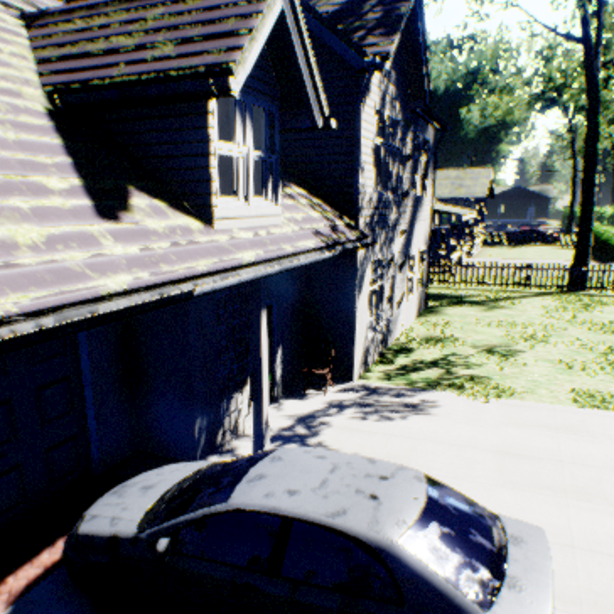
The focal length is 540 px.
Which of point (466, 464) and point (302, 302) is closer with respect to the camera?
point (466, 464)

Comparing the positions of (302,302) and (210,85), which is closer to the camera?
(210,85)

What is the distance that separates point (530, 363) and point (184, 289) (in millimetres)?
11632

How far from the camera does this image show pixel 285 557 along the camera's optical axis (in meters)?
4.44

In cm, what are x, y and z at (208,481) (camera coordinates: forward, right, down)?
(558, -106, 188)

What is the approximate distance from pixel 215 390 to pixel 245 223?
3108mm

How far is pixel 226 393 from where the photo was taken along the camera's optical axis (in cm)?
960

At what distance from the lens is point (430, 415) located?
427 inches

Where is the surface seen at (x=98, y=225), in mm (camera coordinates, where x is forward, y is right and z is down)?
(5194, -2010, -765)

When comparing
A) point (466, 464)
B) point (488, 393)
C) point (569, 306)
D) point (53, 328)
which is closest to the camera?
point (53, 328)

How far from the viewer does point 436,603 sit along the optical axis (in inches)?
157

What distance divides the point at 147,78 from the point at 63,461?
537 cm

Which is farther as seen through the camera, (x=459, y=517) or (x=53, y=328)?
(x=459, y=517)

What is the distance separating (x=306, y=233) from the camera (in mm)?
9289

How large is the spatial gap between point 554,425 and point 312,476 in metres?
7.10

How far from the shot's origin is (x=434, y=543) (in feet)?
14.2

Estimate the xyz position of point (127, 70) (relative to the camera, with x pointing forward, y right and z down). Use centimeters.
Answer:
(656, -213, -276)

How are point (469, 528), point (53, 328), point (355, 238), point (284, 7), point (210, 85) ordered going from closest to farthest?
1. point (53, 328)
2. point (469, 528)
3. point (210, 85)
4. point (284, 7)
5. point (355, 238)

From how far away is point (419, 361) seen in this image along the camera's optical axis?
1470 cm

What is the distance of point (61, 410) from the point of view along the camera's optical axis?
7.63m

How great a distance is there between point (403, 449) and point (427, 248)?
1359 centimetres

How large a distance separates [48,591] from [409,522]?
416 centimetres

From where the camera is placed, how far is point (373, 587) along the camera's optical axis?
4156mm
